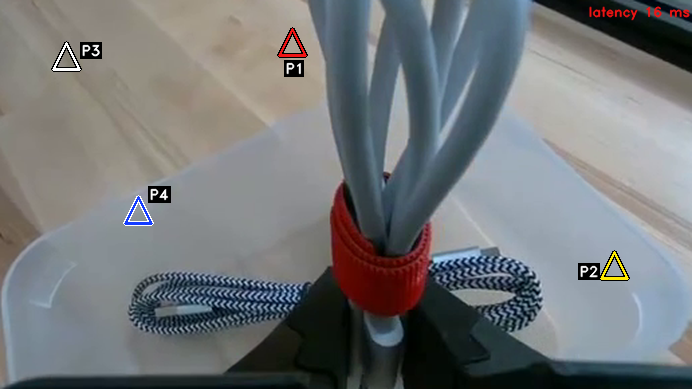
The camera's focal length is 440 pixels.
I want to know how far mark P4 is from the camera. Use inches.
about 9.2 in
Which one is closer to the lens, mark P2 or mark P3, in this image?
mark P2
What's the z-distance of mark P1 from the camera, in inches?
about 11.5 in
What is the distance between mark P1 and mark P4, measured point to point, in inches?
about 5.8 in
